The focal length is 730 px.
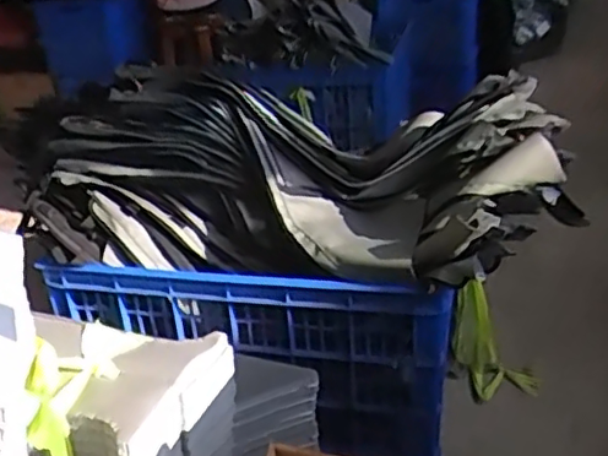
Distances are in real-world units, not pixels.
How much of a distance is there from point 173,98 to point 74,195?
0.977 feet

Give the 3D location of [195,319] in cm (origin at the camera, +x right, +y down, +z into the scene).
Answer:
(-21.3, 17.9, 141.6)

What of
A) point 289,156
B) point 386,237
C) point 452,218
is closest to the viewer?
point 452,218

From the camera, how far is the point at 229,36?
8.375 ft

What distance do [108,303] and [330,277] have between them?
462mm

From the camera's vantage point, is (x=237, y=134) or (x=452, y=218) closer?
(x=452, y=218)

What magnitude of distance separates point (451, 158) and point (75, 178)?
2.440ft

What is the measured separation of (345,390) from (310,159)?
486 millimetres

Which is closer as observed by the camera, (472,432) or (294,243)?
(294,243)

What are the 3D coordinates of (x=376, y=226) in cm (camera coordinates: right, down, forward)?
(14.2, -0.3, 144.3)

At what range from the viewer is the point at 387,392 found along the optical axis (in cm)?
140.8

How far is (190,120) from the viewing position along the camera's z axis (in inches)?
60.45

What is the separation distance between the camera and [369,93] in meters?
2.323

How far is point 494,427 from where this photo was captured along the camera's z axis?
1.635 metres

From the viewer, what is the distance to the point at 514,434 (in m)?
1.622

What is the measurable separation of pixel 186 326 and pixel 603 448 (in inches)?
35.63

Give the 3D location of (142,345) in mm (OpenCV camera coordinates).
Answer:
(-220, 160, 977)

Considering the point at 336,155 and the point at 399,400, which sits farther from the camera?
the point at 336,155

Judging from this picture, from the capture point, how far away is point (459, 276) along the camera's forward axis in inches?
49.98

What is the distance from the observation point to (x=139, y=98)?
1585mm

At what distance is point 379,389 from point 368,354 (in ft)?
0.279

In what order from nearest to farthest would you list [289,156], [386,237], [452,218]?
[452,218] < [386,237] < [289,156]

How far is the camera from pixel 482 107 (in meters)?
1.461
